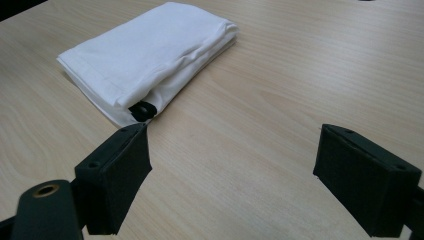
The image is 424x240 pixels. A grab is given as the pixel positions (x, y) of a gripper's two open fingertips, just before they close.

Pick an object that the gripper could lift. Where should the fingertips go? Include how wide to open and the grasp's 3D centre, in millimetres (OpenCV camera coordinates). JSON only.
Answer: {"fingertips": [[140, 75], [164, 93]], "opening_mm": 43, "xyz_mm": [-58, -35, 212]}

